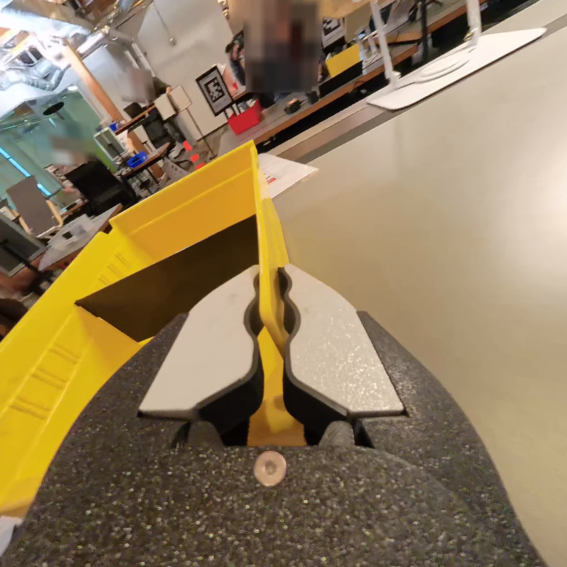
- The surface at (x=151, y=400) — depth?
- Maybe 6.3 cm.
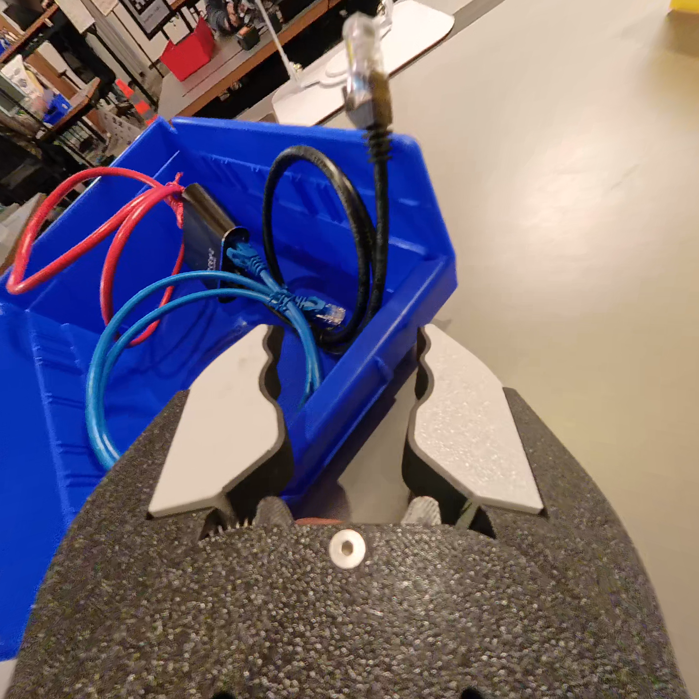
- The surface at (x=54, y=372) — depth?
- Maybe 20.5 cm.
